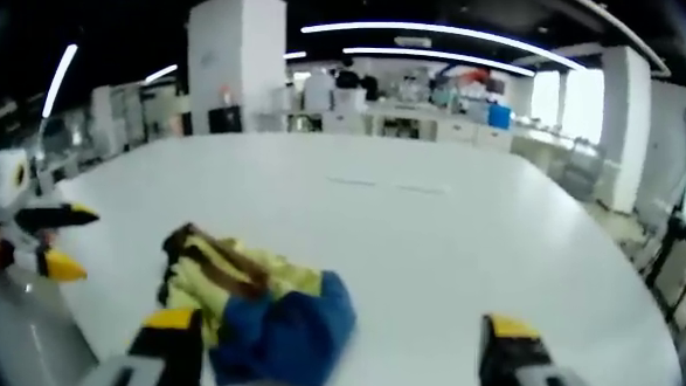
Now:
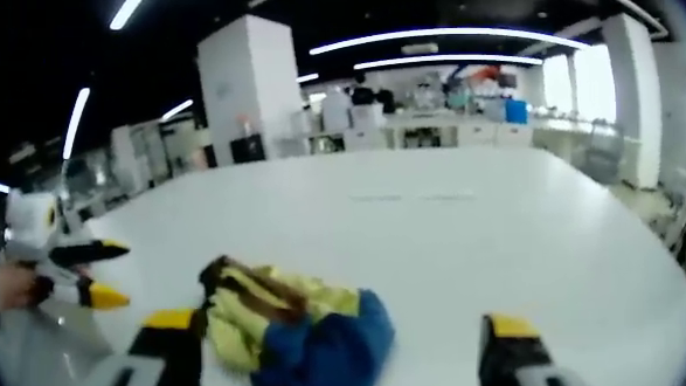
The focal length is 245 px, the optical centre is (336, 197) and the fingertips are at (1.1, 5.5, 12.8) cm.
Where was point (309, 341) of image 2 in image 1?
[268, 318]
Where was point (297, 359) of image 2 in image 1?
[256, 336]
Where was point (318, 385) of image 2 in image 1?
[276, 364]
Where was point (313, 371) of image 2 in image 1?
[272, 349]
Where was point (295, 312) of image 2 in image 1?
[256, 288]
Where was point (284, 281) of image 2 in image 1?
[248, 255]
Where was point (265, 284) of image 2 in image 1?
[229, 257]
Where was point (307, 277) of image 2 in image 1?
[272, 254]
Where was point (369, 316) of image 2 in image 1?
[331, 298]
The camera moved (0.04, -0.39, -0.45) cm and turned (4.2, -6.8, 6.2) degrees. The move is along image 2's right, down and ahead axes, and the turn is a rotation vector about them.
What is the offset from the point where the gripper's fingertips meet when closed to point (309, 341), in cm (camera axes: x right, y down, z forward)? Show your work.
In image 1: (268, 318)
Lens distortion: too large to triangulate
Depth ≈ 18.8 cm
Right of the camera ≈ -2.4 cm
Down from the camera ≈ 12.6 cm
Offset = (right, down, depth) - fingertips = (-2.4, 12.6, 18.8) - (1.1, 5.5, 12.8) = (-3.5, 7.1, 6.0) cm
If I closed now, would that point be between the fingertips? no
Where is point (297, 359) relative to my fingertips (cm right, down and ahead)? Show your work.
In image 1: (256, 336)
Lens distortion: too large to triangulate
Depth ≈ 16.9 cm
Right of the camera ≈ -3.2 cm
Down from the camera ≈ 13.3 cm
Offset = (right, down, depth) - fingertips = (-3.2, 13.3, 16.9) - (1.1, 5.5, 12.8) = (-4.3, 7.8, 4.1) cm
If I closed now, would that point be between the fingertips? no
